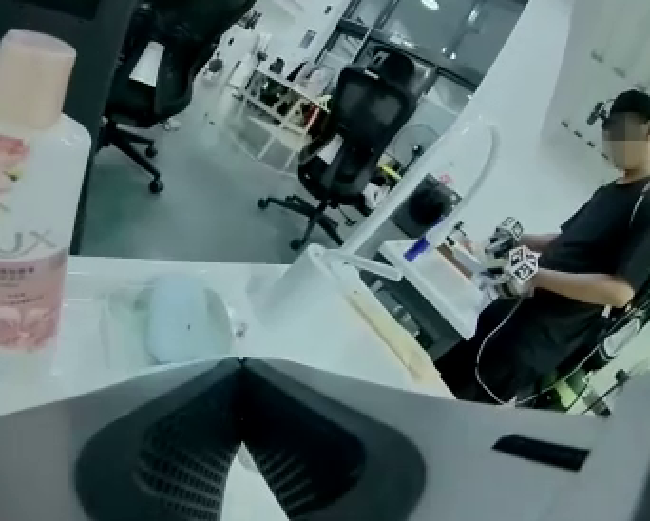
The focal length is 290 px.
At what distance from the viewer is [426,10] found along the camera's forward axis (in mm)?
3977

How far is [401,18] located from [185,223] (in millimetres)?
5625

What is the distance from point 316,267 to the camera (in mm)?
307

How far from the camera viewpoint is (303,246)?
1670 millimetres

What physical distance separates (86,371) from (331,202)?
1531 millimetres

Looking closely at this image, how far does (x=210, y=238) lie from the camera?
1202mm

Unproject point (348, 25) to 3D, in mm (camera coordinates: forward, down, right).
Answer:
(4669, -4609, 736)

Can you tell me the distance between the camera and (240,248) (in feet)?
4.27

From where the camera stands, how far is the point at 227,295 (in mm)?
322

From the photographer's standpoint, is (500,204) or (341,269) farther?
(500,204)

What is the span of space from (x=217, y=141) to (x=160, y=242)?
1.55m

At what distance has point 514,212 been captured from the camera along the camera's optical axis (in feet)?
12.26

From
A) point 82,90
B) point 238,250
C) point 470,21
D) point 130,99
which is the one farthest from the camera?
point 470,21

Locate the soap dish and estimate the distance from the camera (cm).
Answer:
[122,322], 21.2 cm

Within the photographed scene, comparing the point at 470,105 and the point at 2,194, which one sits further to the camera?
the point at 470,105

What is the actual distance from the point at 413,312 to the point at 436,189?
125.64 inches

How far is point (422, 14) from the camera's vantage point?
13.221ft

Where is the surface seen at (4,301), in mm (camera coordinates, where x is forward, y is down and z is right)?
(96, 32, -171)
